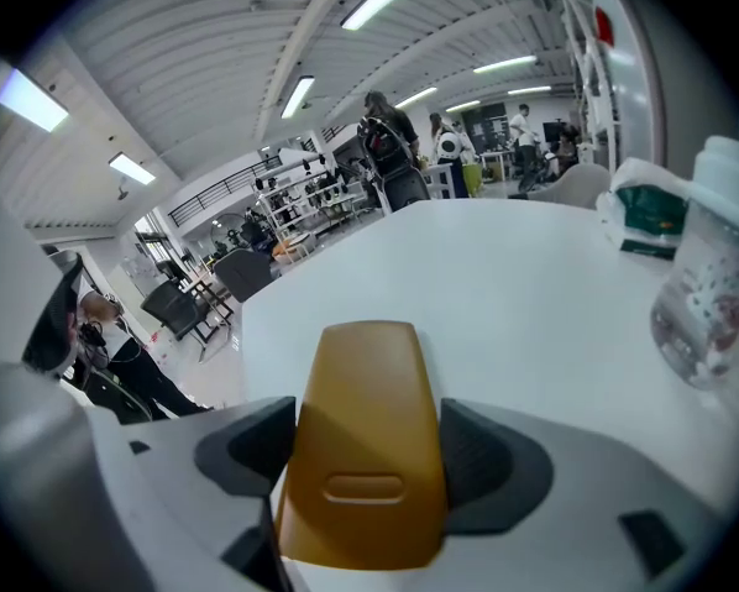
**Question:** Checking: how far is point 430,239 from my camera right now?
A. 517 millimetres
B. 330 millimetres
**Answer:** B. 330 millimetres

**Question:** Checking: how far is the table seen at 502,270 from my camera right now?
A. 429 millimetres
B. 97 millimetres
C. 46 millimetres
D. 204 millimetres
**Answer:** D. 204 millimetres

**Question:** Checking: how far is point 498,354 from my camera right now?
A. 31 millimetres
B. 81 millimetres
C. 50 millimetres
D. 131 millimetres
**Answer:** D. 131 millimetres

